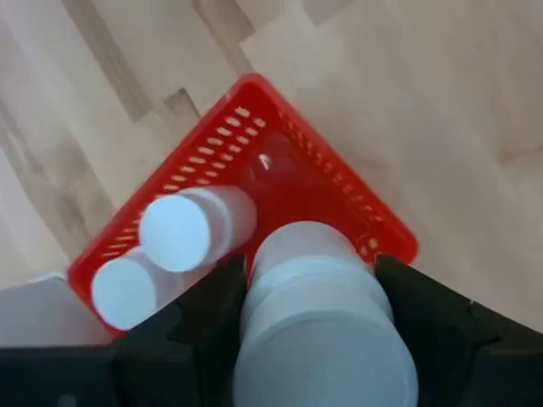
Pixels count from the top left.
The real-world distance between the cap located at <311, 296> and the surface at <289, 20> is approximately 20 cm.
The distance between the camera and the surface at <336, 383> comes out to 6 cm.
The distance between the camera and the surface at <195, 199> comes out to 17 cm.
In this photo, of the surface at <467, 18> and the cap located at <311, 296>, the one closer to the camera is the cap located at <311, 296>.
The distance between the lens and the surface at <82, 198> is 26 cm.
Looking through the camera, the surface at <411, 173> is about 21 cm away.
